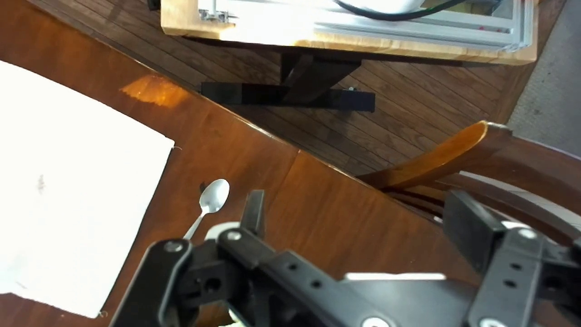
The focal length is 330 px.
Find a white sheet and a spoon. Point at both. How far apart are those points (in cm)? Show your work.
White sheet: pixel (83, 157), depth ≈ 45.8 cm
Spoon: pixel (214, 194), depth ≈ 47.4 cm
Difference across the image ≈ 18.4 cm
Depth difference = 47.4 - 45.8 = 1.6 cm
Total distance = √(difference across the image² + depth difference²) = √(18.4² + 1.6²) = 18.5 cm
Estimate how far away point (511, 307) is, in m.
0.074
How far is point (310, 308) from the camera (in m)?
0.077
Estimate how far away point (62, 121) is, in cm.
45.3
